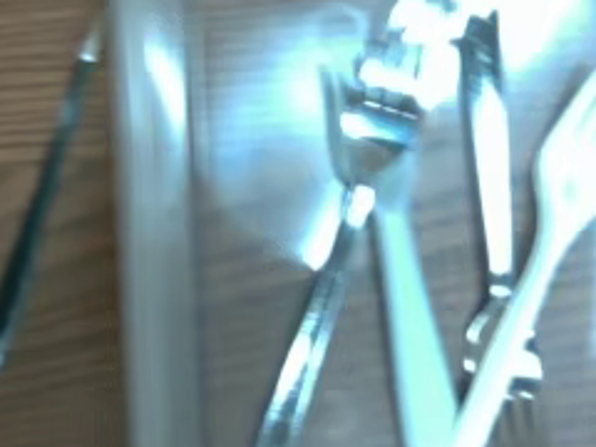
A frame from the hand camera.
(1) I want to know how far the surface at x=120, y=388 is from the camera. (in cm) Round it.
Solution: 31 centimeters.
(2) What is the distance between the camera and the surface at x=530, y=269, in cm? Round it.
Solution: About 31 centimeters from the camera.
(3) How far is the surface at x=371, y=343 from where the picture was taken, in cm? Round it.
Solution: About 31 centimeters.
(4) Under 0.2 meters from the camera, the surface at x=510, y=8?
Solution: No
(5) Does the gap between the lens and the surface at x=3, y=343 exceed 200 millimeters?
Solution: Yes
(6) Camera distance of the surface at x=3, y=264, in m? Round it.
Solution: 0.30 meters or so.
